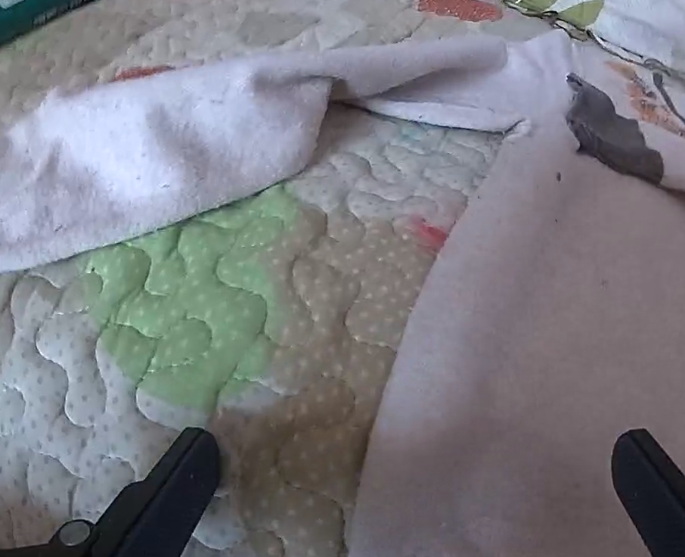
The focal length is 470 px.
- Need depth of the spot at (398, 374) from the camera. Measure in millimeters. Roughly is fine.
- 123 millimeters
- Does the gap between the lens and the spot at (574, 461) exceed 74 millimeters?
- yes
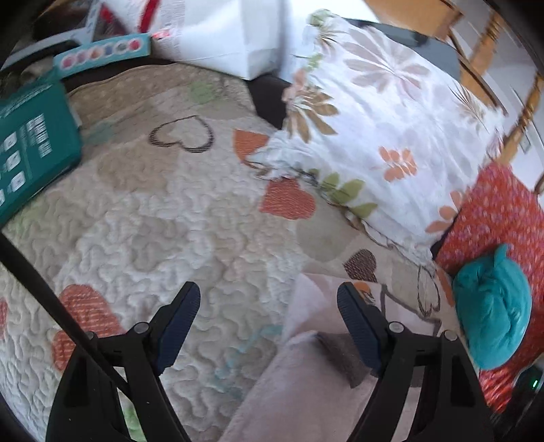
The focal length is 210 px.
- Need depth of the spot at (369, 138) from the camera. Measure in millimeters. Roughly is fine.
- 286 millimeters
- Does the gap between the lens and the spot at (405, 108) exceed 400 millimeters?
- no
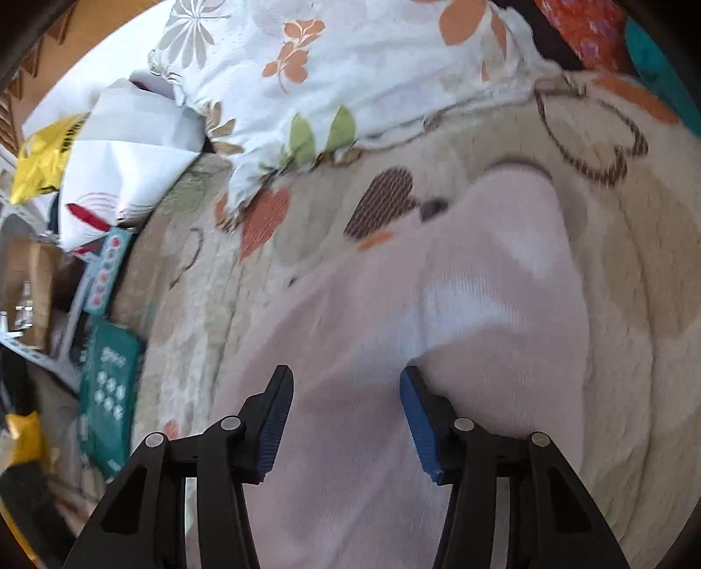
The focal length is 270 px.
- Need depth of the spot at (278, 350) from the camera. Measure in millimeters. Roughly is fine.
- 155 millimeters
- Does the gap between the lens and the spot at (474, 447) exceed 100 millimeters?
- no
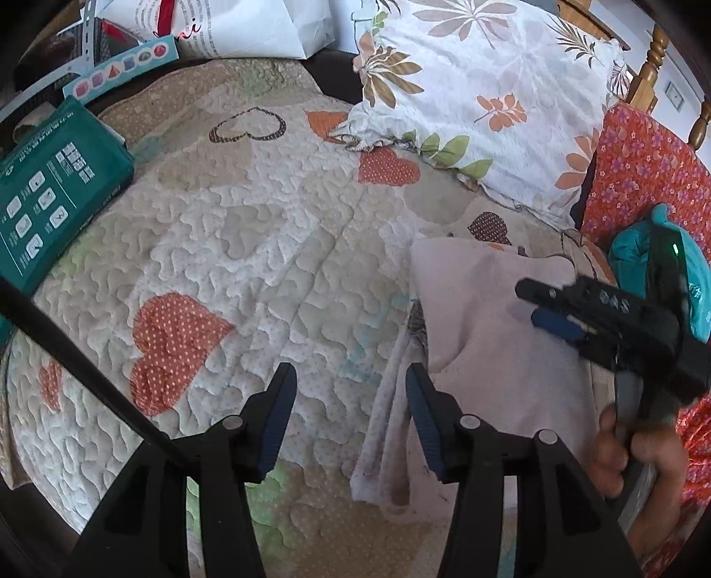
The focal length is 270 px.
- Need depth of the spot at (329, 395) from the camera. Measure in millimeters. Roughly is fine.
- 175 millimeters
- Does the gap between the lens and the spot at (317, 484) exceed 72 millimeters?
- yes
